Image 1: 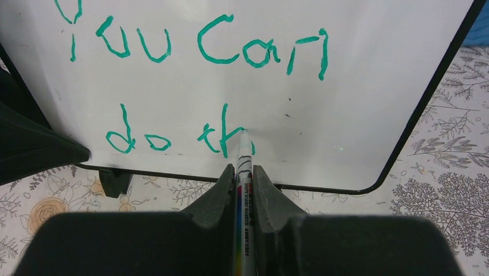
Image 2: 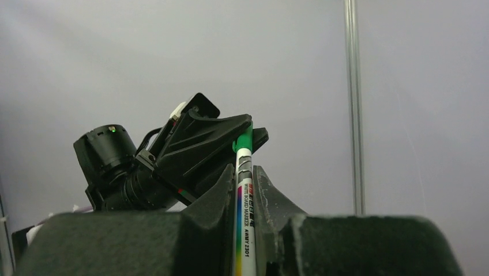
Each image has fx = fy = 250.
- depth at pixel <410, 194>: 73.3 centimetres
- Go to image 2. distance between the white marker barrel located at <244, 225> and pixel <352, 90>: 87.9 centimetres
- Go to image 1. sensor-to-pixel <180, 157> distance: 22.8 centimetres
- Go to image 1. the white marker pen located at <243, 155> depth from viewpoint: 16.4 centimetres
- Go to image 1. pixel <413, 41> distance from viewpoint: 14.9 centimetres
